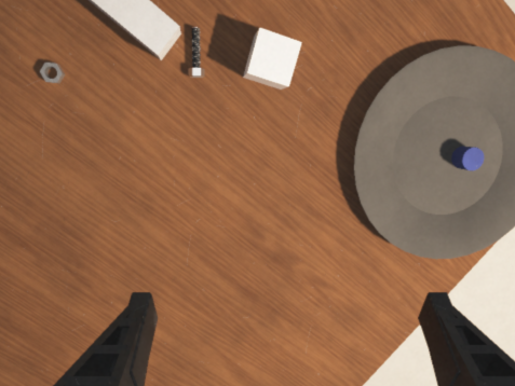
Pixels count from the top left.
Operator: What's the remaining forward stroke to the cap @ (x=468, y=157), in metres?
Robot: About 0.266 m.
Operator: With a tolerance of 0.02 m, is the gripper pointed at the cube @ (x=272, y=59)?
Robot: yes
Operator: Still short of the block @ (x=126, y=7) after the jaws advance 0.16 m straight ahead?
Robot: yes
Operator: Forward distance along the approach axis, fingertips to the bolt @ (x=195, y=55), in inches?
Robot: The bolt @ (x=195, y=55): 11.4 in.
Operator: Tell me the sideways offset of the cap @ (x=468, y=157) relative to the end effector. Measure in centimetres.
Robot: Roughly 19.8 cm to the right.
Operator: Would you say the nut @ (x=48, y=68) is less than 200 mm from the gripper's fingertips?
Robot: no
